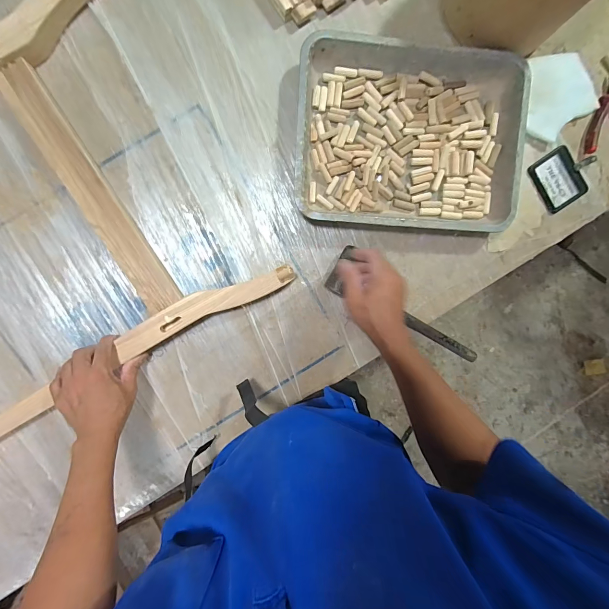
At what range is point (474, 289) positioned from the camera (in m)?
0.631

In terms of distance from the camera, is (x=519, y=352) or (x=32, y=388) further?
(x=519, y=352)

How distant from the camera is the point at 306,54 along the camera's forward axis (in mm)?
509

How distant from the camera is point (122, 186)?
0.536 meters

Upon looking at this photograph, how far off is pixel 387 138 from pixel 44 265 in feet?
2.052

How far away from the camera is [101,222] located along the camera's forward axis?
1.679ft

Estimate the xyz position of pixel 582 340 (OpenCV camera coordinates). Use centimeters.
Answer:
(126.9, 16.6, 152.4)

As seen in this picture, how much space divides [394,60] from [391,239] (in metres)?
0.295

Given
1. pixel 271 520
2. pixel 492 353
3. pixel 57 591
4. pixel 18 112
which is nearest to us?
pixel 271 520

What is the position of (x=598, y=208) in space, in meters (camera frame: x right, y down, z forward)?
(0.557, -0.182, 0.641)

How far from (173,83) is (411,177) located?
1.426 ft

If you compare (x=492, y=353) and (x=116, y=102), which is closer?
(x=116, y=102)

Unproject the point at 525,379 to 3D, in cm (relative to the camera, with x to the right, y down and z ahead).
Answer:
(99.6, 34.2, 149.1)

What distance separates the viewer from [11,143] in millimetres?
511

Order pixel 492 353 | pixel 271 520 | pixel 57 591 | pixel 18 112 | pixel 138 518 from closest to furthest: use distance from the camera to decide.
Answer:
1. pixel 271 520
2. pixel 57 591
3. pixel 18 112
4. pixel 138 518
5. pixel 492 353

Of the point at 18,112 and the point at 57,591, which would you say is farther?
the point at 18,112

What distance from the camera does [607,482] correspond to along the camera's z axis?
1573 millimetres

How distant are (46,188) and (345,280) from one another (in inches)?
20.10

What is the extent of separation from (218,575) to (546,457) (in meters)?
1.836

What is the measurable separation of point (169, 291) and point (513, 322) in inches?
58.95

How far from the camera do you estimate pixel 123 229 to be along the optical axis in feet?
1.686

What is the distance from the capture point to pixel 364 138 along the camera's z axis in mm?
570

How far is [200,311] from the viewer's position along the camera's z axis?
53.1 cm
